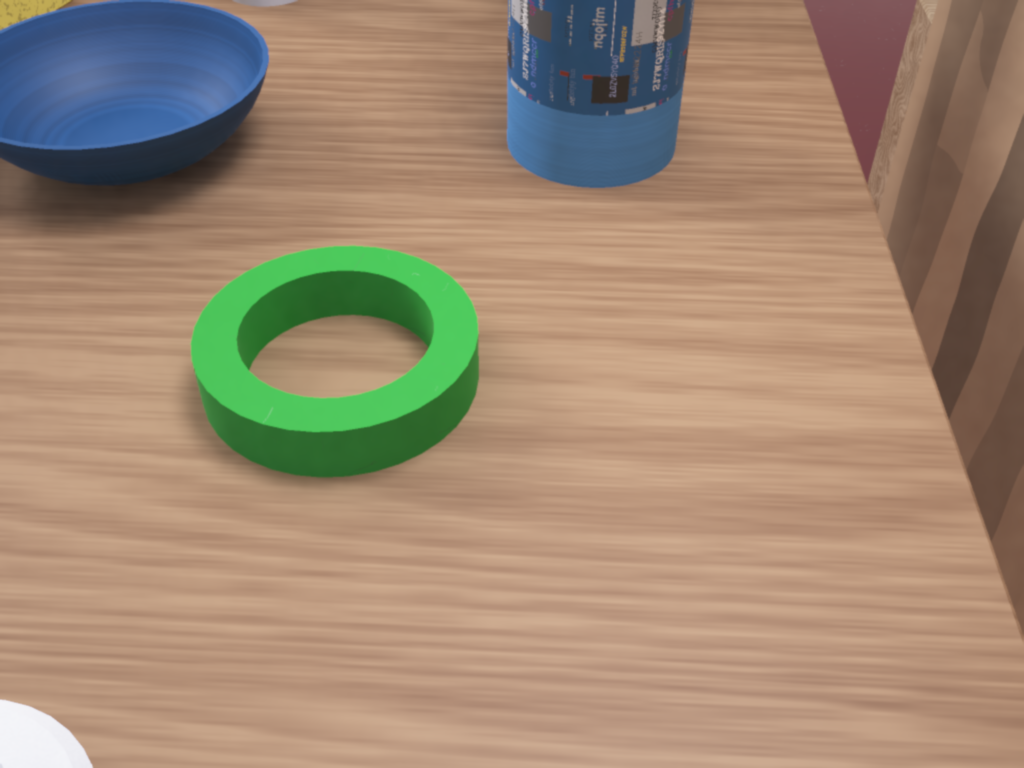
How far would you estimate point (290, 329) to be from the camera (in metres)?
0.464

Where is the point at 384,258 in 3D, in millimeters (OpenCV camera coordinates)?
(-53, -53, 461)

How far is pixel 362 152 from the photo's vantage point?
0.566m

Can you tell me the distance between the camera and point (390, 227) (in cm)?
51.8

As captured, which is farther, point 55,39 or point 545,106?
point 55,39

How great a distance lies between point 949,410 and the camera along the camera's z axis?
714 millimetres

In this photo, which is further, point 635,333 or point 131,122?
point 131,122

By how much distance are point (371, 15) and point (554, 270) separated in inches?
11.00

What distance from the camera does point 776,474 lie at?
406 mm

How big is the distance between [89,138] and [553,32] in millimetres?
249

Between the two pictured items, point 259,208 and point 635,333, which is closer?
point 635,333

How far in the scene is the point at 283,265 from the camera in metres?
0.456

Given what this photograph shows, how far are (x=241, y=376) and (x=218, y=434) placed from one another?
0.026 m

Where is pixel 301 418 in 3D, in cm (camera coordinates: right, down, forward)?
(-7.5, 1.2, 39.1)

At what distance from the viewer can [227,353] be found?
416 millimetres

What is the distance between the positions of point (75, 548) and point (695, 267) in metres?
0.284

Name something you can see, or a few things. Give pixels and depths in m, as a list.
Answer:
- bowl (125, 88): 0.596 m

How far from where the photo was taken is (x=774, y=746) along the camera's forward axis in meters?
0.327
